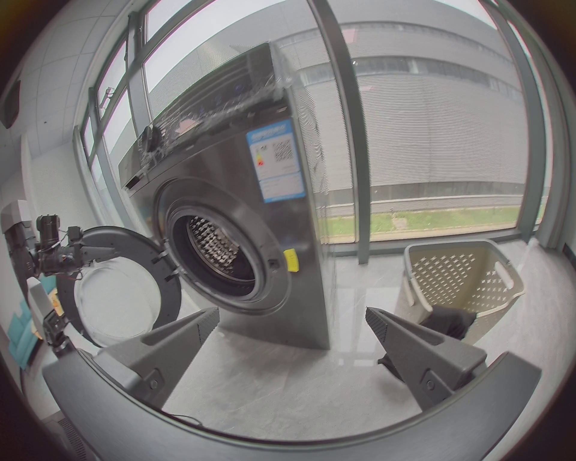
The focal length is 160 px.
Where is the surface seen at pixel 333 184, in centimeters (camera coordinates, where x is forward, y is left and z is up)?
(78.2, -23.2, 23.7)

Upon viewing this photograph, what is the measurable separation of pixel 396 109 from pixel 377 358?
3.409ft

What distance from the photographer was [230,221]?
302 mm

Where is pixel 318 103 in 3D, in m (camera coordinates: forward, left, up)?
(0.613, -0.140, 0.607)

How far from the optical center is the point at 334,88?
56.1 cm

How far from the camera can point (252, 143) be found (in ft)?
0.67

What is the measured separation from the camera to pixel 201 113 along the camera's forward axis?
0.19m

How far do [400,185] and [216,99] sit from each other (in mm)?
878

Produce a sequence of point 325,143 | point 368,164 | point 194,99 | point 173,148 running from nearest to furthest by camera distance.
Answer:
point 194,99, point 173,148, point 368,164, point 325,143

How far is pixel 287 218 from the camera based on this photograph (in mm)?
255

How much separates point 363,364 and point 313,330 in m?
0.26

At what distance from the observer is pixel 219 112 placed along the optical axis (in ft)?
0.59

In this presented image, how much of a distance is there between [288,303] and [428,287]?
1.767 ft

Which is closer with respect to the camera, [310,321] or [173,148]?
[173,148]

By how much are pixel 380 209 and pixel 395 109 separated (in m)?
0.53

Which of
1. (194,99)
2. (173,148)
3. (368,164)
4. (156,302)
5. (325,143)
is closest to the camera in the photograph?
(194,99)

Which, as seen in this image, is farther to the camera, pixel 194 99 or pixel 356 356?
pixel 356 356

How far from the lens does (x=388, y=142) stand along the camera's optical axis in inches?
24.25

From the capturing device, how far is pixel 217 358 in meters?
0.54

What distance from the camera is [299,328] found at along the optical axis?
43.8cm

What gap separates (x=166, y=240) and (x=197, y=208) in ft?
0.78

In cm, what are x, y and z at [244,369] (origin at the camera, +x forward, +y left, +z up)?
(48.4, 17.8, -56.4)

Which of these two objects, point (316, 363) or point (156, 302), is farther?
point (316, 363)
